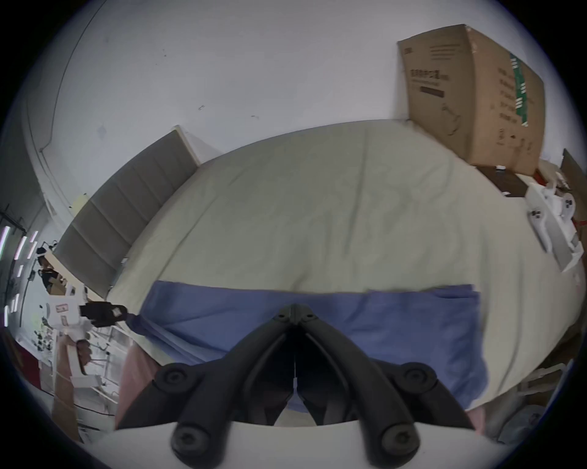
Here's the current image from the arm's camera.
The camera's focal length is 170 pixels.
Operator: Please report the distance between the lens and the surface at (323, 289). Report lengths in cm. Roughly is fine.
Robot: 25 centimetres
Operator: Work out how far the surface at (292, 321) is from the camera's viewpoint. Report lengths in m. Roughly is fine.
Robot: 0.08 metres
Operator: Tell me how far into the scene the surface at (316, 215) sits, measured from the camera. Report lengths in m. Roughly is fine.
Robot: 0.37 metres
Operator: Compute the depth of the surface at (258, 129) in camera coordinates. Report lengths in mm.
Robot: 954 millimetres
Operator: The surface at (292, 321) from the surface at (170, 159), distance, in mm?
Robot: 1264 millimetres
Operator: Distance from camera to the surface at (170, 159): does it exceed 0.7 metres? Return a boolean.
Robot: true
